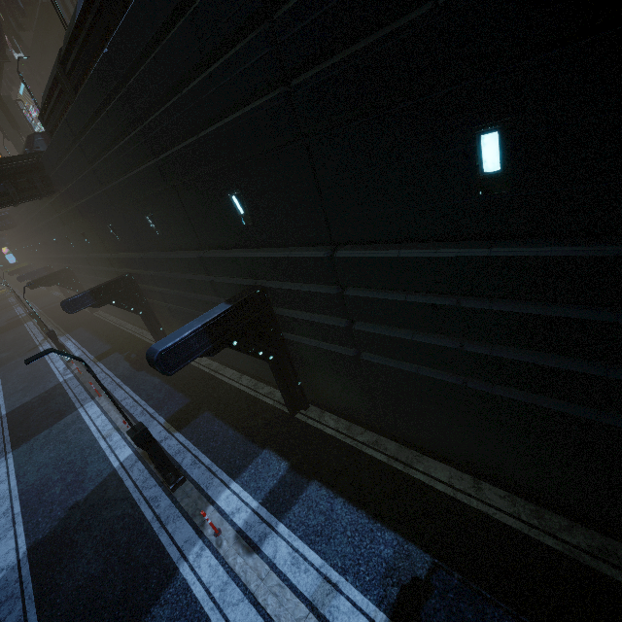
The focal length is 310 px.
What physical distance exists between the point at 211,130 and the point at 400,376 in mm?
7348

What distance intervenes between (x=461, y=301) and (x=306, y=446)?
684cm

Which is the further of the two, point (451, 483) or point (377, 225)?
point (451, 483)

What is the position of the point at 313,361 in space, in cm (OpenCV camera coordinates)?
(8, 155, 965)

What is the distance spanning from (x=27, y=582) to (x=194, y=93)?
13.4m

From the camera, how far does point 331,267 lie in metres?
7.16

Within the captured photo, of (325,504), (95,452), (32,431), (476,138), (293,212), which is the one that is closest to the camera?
(476,138)

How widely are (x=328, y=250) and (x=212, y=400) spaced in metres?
9.34

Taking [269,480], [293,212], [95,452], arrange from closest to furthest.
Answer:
[293,212], [269,480], [95,452]

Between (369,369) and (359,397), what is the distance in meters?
1.79

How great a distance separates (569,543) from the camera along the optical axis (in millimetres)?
6086

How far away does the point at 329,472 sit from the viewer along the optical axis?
8836 millimetres

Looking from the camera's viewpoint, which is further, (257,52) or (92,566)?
(92,566)

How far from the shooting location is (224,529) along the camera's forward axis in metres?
8.23

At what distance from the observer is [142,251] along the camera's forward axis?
15.8 metres

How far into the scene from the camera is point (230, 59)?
5.96 m

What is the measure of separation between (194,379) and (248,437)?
565cm

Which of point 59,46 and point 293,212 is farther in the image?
point 59,46

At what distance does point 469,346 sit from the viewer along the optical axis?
584 cm

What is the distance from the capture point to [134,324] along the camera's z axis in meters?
25.1

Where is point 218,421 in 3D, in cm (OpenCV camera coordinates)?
(-360, 428, 1206)

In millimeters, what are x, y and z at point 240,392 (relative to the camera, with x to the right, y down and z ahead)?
(-3011, 3468, 13289)

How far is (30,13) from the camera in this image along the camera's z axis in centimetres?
3378
